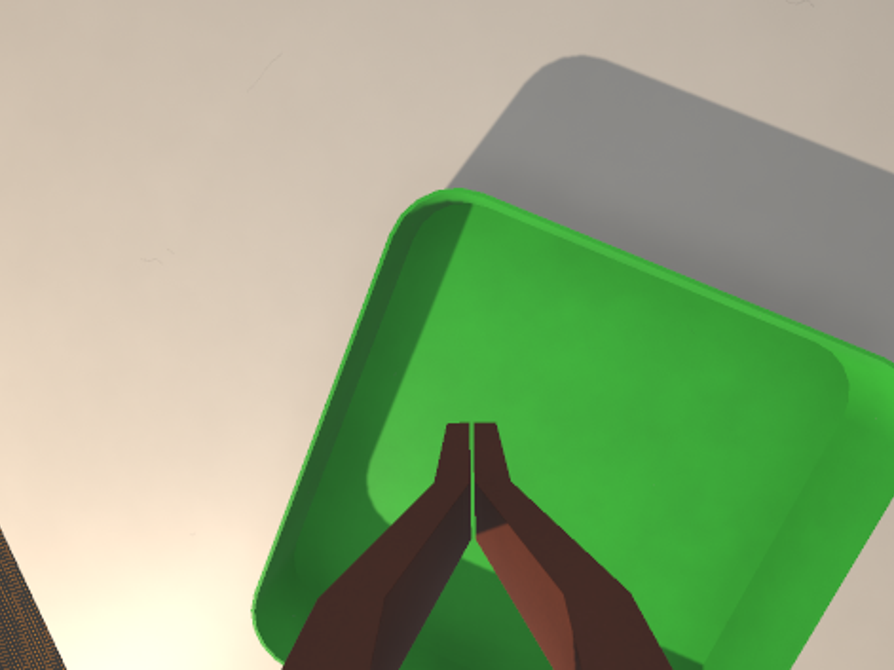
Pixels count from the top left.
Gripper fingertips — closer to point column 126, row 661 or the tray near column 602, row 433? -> tray
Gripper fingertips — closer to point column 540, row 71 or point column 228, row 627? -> point column 540, row 71
